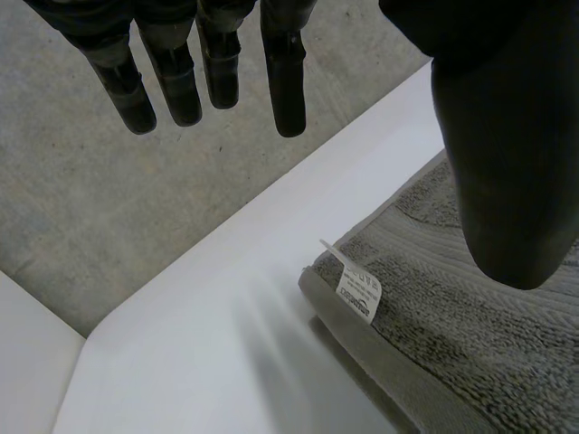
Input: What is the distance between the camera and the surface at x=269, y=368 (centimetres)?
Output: around 27.7 cm
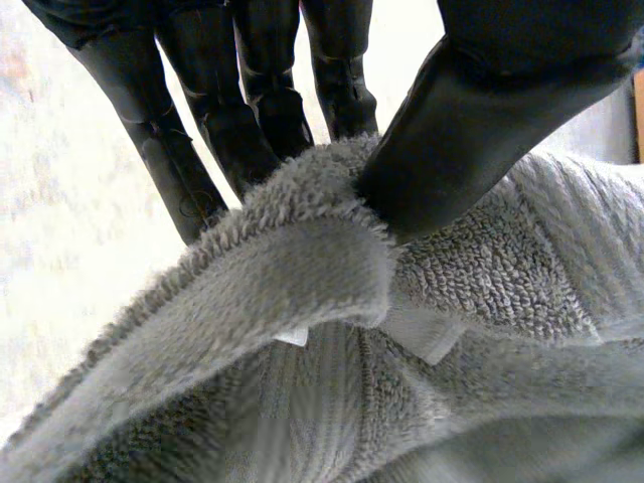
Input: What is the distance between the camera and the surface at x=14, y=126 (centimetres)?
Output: around 48.4 cm
